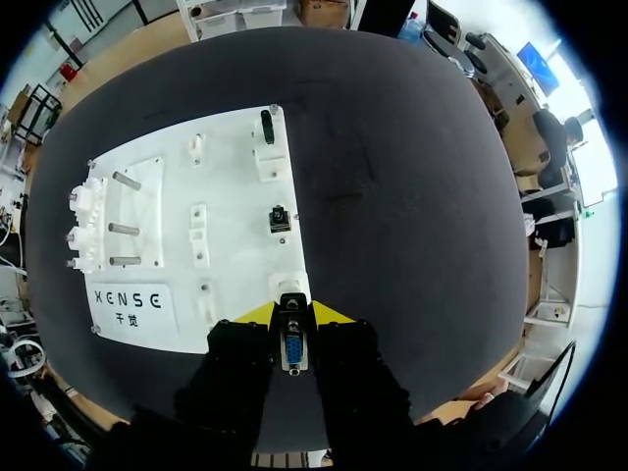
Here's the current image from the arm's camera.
Is the distance from the camera to the point at x=170, y=295 smaller than the distance from the camera to the point at x=201, y=113? Yes.
Is the distance from the camera to the point at x=199, y=315 smaller than the distance from the camera to the point at x=467, y=304? Yes.
Is the distance from the camera to the point at x=294, y=263 smaller than the distance from the camera to the point at x=333, y=78? Yes.
Tell me the distance between the camera and the point at x=178, y=87. I'd estimate 205 mm.
What's the length of the vector from the point at x=199, y=315 to the point at x=201, y=113? Just about 227 mm.
